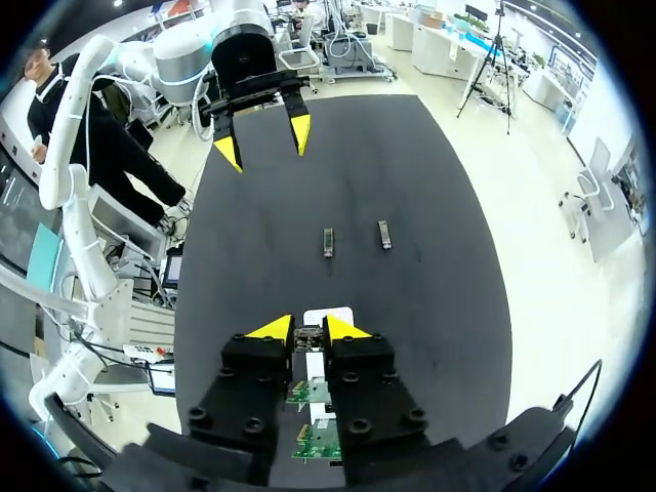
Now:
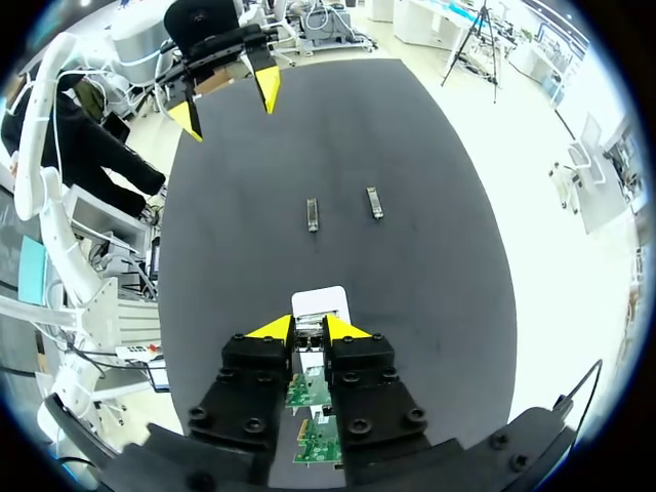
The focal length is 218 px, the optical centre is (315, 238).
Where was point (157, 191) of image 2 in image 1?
[176, 203]
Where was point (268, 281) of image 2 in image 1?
[283, 298]
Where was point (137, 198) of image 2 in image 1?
[156, 207]
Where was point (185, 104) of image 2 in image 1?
[229, 138]
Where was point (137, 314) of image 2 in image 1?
[149, 317]
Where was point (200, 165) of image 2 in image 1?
[227, 186]
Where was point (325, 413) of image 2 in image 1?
[325, 412]
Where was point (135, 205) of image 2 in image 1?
[154, 213]
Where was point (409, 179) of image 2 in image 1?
[417, 214]
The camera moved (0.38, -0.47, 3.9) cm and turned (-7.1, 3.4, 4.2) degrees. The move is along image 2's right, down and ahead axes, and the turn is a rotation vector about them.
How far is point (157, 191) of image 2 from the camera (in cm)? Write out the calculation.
Match in image 1: (176, 203)
Lens distortion: too large to triangulate
Depth ≈ 124.5 cm
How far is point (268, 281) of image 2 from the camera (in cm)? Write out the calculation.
Match in image 1: (283, 298)
Lens distortion: small
With the camera's turn undone = (283, 298) rotated by (7.1, -3.4, -4.2) degrees = (274, 273)
Parallax in y = 273 - 281 = -8 px, too small to triangulate
Depth ≈ 33.0 cm
